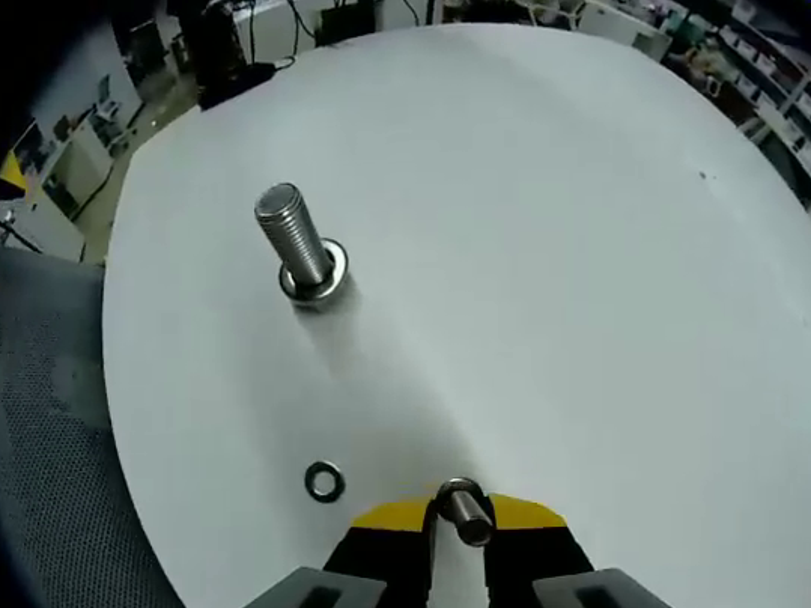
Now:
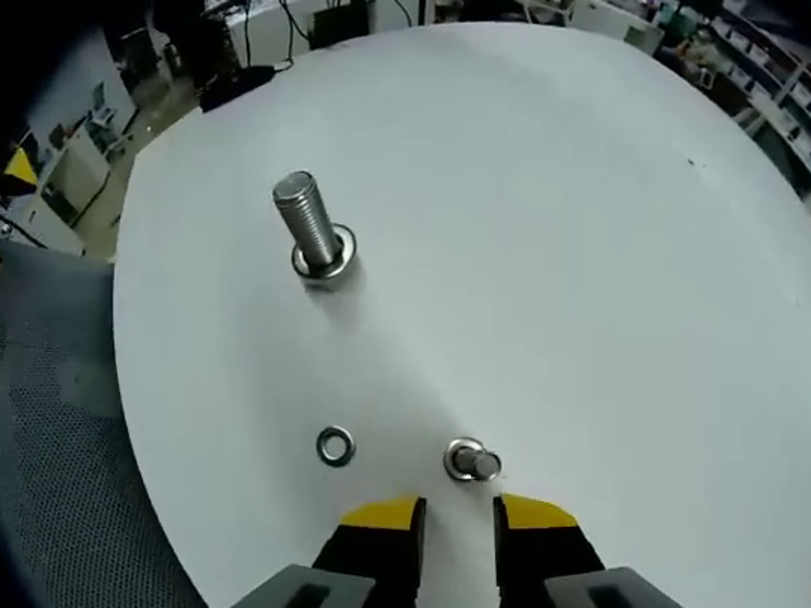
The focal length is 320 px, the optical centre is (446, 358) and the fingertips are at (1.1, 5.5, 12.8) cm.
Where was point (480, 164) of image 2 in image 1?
[484, 173]
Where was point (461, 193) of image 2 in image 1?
[462, 204]
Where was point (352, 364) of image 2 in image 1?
[344, 392]
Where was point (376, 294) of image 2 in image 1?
[370, 315]
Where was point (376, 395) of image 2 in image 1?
[369, 425]
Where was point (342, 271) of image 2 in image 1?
[333, 291]
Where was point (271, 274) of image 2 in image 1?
[260, 289]
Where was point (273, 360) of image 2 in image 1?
[260, 384]
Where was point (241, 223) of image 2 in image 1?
[230, 232]
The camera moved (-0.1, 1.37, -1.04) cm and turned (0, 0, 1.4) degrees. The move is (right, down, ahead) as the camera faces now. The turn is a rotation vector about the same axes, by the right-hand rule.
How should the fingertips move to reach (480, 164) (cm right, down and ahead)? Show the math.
Match in image 1: (484, 173)
Lens distortion: too large to triangulate
Depth by eye: about 19.9 cm
Right of the camera: about 2.4 cm
Down from the camera: about -14.0 cm
Offset = (right, down, depth) - fingertips = (2.4, -14.0, 19.9) - (1.1, 5.5, 12.8) = (1.3, -19.5, 7.1) cm
Would closing now pinch that exact spot? no
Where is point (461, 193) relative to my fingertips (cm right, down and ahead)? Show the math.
Match in image 1: (462, 204)
Lens distortion: too large to triangulate
Depth by eye: about 18.9 cm
Right of the camera: about 0.9 cm
Down from the camera: about -10.8 cm
Offset = (right, down, depth) - fingertips = (0.9, -10.8, 18.9) - (1.1, 5.5, 12.8) = (-0.2, -16.3, 6.1) cm
Would closing now pinch that exact spot? no
